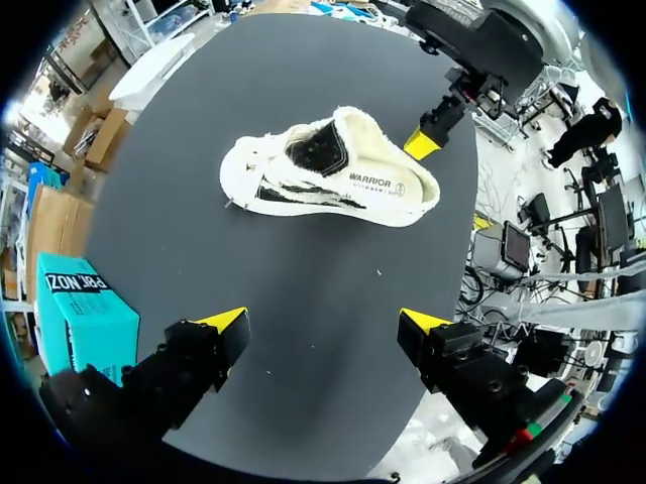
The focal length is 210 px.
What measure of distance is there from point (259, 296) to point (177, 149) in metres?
0.27

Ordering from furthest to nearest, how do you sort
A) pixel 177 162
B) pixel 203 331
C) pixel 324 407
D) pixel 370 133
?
pixel 177 162, pixel 324 407, pixel 370 133, pixel 203 331

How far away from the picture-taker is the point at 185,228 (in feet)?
0.82

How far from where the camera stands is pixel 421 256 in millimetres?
262

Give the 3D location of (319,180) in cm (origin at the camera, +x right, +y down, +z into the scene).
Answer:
(-0.5, -4.7, 17.3)

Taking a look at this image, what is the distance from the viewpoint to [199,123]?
0.28 metres

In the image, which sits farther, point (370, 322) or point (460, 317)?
point (460, 317)

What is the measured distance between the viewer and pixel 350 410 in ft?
0.74

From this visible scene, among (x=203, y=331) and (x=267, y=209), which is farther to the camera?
(x=267, y=209)

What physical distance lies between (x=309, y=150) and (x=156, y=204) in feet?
0.86

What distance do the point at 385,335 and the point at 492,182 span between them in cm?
158.3

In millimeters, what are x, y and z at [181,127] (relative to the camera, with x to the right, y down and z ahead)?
(-252, -193, 275)

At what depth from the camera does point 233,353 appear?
0.08 m

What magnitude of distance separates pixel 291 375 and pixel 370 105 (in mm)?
417

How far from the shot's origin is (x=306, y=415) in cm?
21.9

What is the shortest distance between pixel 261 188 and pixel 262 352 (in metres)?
0.20

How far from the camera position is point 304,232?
258 mm

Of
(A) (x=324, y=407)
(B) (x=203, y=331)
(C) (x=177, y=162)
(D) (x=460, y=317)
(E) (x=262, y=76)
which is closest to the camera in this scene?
(B) (x=203, y=331)

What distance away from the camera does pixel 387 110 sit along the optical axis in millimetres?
297

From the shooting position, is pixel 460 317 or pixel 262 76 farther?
pixel 460 317

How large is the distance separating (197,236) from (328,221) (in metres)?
0.18

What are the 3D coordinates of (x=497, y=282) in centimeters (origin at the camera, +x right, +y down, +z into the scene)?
(94.3, 25.2, 86.9)

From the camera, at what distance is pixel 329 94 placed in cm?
29.6
